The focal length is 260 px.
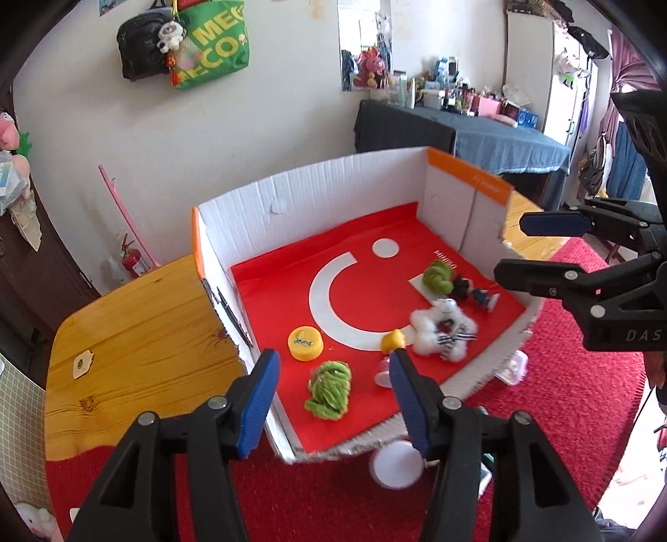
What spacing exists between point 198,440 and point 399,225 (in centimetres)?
32.8

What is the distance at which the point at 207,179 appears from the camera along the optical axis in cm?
108.4

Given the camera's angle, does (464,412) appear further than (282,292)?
No

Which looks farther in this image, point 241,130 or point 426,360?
point 241,130

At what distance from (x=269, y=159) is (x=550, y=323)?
4.259 feet

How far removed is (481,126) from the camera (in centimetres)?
76.6

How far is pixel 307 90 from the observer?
3.094 feet

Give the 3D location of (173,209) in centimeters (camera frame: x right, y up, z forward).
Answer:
(-83.6, 41.9, 110.0)

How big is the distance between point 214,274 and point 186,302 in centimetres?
13.8

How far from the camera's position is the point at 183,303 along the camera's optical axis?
276 mm

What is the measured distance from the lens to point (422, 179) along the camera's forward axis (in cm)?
29.9

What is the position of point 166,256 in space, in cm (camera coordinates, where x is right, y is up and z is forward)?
(-97.9, 19.5, 126.0)

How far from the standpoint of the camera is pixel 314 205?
26.7 cm

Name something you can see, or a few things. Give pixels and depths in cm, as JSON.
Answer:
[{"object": "yellow lid", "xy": [306, 342], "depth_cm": 21.3}]

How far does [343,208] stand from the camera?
0.285 m

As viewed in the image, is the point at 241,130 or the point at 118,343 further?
the point at 241,130

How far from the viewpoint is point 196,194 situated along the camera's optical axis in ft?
3.634

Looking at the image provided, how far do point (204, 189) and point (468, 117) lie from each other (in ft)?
4.442
